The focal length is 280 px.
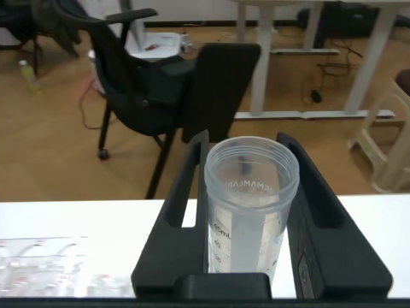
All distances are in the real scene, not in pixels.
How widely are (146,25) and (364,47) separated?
7.088 feet

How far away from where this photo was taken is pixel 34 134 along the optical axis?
164.2 centimetres

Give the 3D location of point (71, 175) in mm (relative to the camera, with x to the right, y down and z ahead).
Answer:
(-660, 104, 1402)

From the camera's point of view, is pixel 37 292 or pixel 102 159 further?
pixel 102 159

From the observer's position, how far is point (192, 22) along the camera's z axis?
2887 mm

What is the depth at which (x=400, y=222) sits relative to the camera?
34.3cm

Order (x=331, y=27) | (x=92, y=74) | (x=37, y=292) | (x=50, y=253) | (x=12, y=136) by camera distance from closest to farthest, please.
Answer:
(x=37, y=292), (x=50, y=253), (x=12, y=136), (x=92, y=74), (x=331, y=27)

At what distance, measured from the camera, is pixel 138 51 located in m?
1.78

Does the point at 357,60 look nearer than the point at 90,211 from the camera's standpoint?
No

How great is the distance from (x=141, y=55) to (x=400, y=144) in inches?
58.21

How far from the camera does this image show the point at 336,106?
1.78 metres

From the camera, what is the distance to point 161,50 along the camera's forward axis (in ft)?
5.82

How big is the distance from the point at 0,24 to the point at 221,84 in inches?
76.47

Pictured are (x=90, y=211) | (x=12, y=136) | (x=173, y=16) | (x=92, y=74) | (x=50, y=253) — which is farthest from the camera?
(x=173, y=16)

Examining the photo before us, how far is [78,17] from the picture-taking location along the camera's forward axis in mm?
720

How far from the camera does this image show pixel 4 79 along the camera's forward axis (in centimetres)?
212.7

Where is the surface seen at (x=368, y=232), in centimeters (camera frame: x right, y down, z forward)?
(20.8, 9.9, 33.6)

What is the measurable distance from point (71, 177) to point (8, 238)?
1.13m

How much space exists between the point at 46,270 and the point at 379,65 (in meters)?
2.63

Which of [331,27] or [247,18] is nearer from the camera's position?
[331,27]

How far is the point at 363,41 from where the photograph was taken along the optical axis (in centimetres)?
254.8

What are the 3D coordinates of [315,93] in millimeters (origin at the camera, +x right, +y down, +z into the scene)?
(751, -408, 1821)

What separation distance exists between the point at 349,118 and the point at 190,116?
4.120 feet
